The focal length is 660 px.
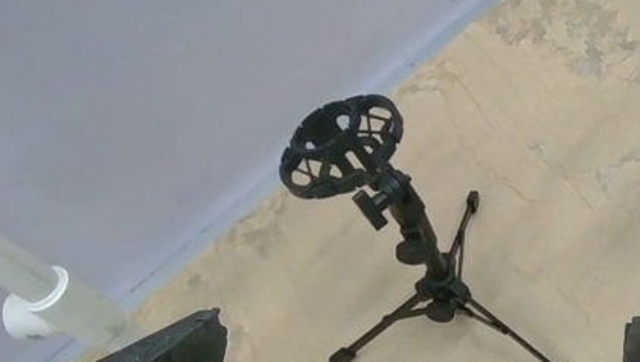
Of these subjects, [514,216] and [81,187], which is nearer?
[514,216]

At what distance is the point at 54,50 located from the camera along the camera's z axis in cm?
54.9

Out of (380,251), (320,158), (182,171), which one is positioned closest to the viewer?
(320,158)

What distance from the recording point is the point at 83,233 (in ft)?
2.104

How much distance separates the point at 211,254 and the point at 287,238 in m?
0.080

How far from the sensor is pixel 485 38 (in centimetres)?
71.2

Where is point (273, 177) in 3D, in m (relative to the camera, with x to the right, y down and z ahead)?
(-0.044, -0.003, 0.707)

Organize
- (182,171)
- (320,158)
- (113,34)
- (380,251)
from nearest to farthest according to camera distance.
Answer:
(320,158)
(113,34)
(380,251)
(182,171)

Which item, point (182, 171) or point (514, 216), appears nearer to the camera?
point (514, 216)

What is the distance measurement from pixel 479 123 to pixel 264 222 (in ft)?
0.773

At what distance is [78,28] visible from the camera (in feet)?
1.804

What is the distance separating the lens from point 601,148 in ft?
1.893

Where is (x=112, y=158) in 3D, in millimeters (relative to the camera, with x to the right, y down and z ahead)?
(-175, -18, 621)

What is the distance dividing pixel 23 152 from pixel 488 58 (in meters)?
0.440

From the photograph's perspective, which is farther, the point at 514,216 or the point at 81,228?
the point at 81,228

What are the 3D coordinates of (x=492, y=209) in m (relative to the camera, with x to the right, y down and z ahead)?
(0.158, 0.026, 0.584)

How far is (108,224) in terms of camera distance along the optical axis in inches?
25.63

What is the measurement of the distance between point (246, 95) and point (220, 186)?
3.97 inches

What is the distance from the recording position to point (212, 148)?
673 mm

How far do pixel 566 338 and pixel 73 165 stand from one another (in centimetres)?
43.4

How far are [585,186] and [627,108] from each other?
0.322 feet

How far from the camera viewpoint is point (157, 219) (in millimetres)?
678

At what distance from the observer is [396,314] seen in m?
0.512
